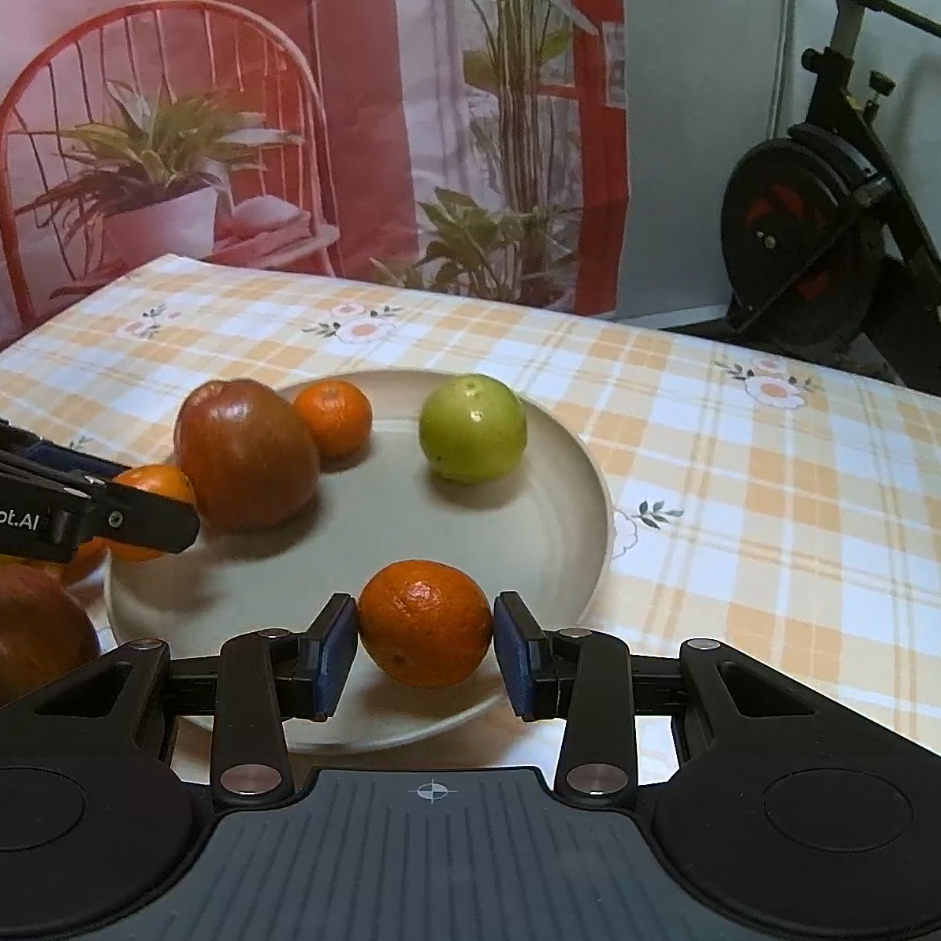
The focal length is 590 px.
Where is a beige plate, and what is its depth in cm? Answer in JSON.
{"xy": [533, 531], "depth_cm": 23.1}
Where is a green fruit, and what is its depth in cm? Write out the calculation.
Pixel: (472, 428)
Opposite edges: (473, 374), (473, 483)
Size in pixels = 483 − 374 = 109 px
True size ≈ 4.4 cm
Distance = focal length × true size ÷ size in pixels = 590 × 4.4 ÷ 109 = 23.8 cm
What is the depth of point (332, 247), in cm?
74.1
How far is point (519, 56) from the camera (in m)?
0.671
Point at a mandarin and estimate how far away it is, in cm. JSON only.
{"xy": [423, 616], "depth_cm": 13.5}
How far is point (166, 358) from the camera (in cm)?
39.3
